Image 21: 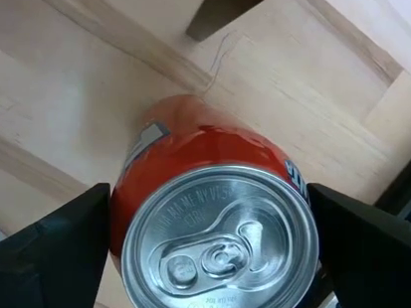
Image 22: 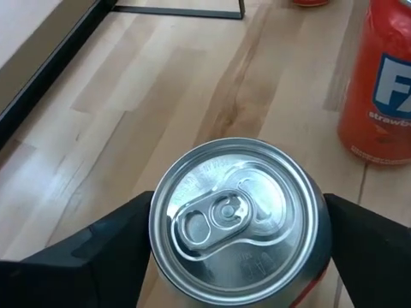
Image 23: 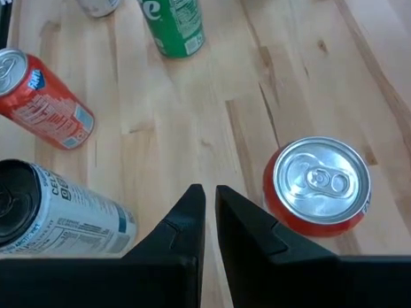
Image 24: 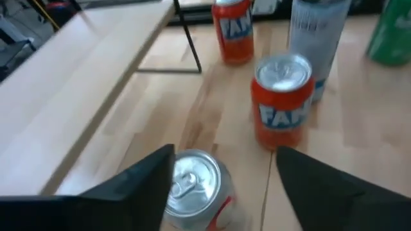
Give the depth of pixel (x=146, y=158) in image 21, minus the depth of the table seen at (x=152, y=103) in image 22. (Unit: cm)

-19.5 cm

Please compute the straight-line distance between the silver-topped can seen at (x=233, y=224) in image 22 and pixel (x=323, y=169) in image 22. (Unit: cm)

around 15.0 cm

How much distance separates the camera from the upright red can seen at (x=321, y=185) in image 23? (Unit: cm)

around 17.2 cm

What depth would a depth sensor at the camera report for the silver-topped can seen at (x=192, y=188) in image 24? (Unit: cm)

around 15.9 cm

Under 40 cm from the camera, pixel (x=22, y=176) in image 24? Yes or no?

yes

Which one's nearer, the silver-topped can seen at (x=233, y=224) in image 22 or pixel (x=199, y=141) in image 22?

the silver-topped can seen at (x=233, y=224) in image 22

